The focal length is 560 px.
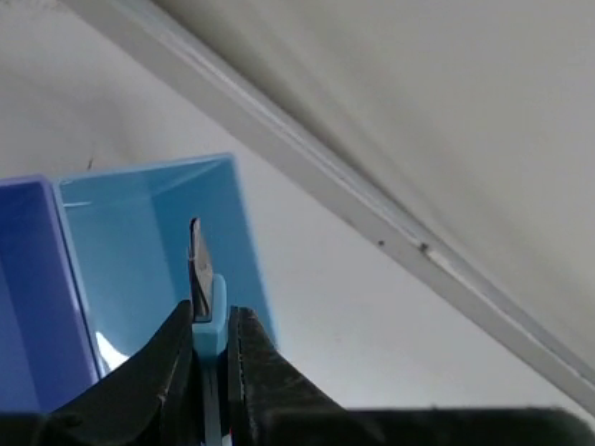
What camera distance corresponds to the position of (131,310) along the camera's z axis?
248 millimetres

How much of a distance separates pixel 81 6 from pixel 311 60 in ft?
0.411

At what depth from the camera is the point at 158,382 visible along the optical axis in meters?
0.088

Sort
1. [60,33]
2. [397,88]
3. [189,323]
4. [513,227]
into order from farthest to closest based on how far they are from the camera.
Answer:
1. [513,227]
2. [397,88]
3. [60,33]
4. [189,323]

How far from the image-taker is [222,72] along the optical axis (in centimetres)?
33.0

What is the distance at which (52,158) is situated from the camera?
244 mm

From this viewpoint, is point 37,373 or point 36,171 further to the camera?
point 36,171

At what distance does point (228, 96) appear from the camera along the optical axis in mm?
327

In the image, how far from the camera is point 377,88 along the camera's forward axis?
32.1 cm

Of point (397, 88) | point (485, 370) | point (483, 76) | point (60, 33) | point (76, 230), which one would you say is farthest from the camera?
point (485, 370)

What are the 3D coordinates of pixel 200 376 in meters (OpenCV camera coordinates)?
(-0.019, 0.030, 0.109)

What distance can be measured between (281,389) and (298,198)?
0.256m

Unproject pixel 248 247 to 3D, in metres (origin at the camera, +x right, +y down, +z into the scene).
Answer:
(-0.019, 0.010, 0.218)

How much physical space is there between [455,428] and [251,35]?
311 mm

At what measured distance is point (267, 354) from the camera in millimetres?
104

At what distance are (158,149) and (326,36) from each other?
10.6 centimetres

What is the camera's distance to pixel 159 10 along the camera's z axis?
0.311 m

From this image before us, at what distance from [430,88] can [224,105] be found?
11.3 cm

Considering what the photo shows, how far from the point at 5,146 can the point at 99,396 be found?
0.617 ft

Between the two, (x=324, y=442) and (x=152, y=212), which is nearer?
(x=324, y=442)

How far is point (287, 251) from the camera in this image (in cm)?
32.6

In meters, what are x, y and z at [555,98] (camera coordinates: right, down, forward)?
(0.122, -0.059, 0.283)

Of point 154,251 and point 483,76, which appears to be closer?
point 154,251
